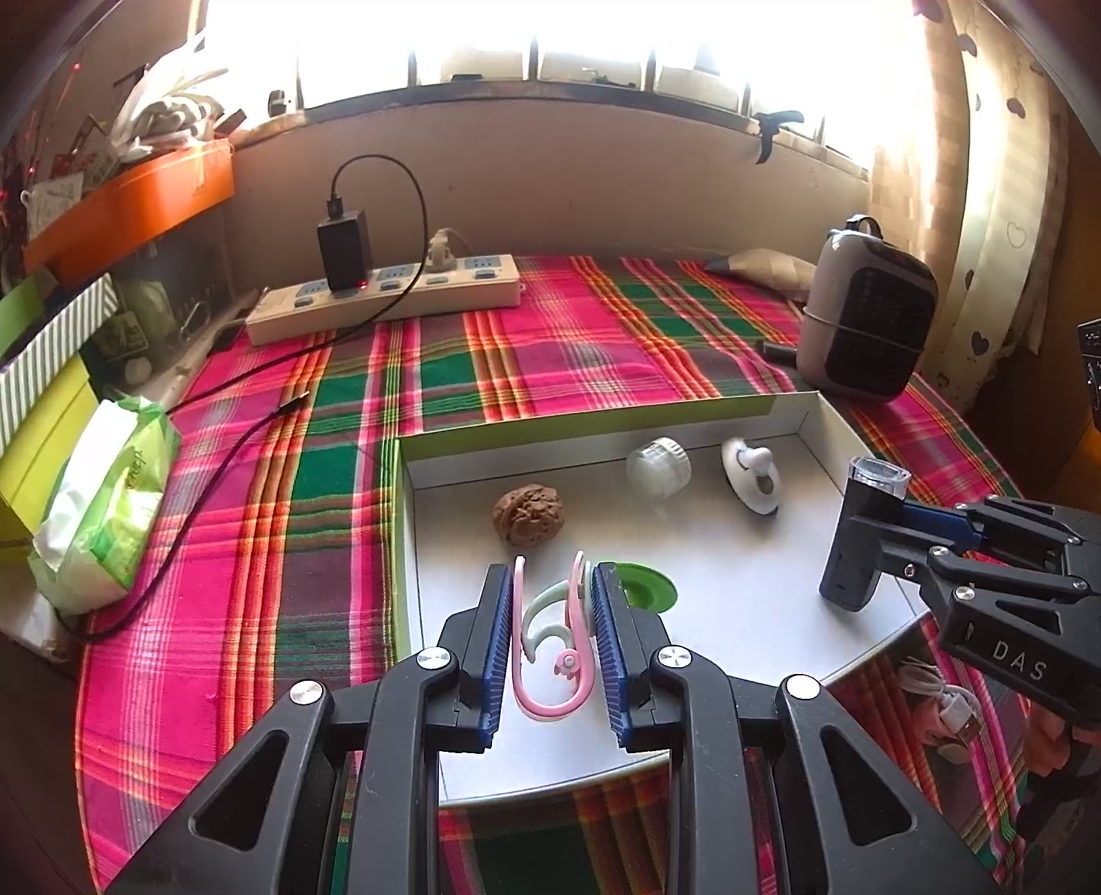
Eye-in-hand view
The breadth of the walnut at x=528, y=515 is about 3 cm.
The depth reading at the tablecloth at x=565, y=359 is 29 cm.
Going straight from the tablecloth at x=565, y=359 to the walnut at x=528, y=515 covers 15 cm.
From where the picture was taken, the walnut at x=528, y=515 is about 17 cm away.
